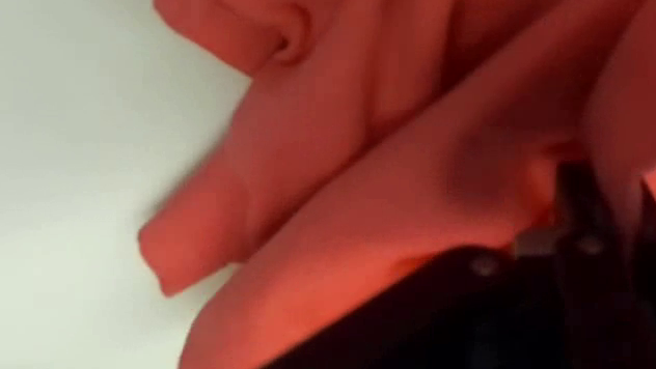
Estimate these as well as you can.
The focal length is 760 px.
The distance from the camera to the point at (293, 308) is 7.3 inches.
The distance from the camera to the point at (277, 57) is 7.4 inches.
The distance from the camera to the point at (338, 74) is 6.7 inches.
